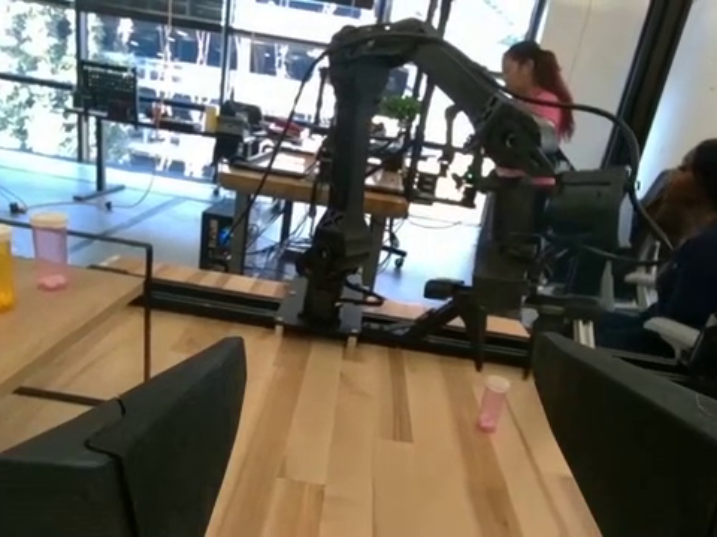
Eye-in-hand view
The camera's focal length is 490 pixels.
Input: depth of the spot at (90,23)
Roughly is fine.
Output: 386cm
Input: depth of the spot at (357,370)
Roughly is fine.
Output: 64cm
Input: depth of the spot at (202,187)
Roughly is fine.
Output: 432cm
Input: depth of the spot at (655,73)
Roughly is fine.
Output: 61cm
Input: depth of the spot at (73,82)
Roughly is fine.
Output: 398cm
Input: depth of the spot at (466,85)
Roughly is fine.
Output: 52cm
